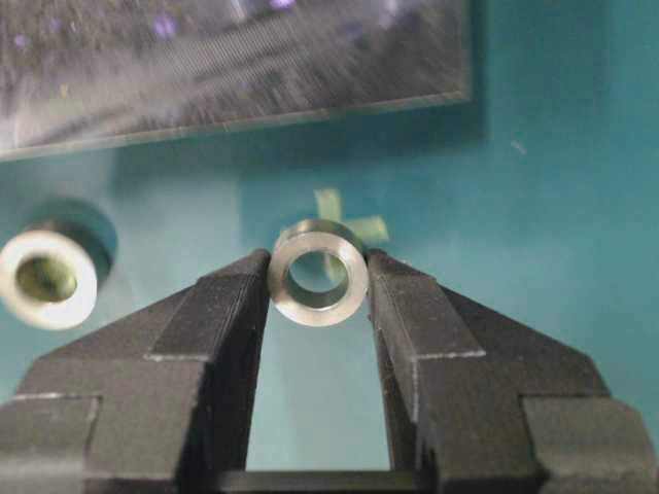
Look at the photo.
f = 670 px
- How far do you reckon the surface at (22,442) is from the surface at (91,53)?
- 8.1 centimeters
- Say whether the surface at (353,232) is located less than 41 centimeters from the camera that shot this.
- yes
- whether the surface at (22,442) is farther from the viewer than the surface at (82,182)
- no
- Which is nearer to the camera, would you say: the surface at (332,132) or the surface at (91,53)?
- the surface at (91,53)
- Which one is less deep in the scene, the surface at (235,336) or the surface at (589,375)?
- the surface at (589,375)
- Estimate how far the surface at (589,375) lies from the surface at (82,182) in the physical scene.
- 12.9 centimeters
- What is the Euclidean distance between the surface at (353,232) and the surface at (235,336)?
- 6.4 centimeters
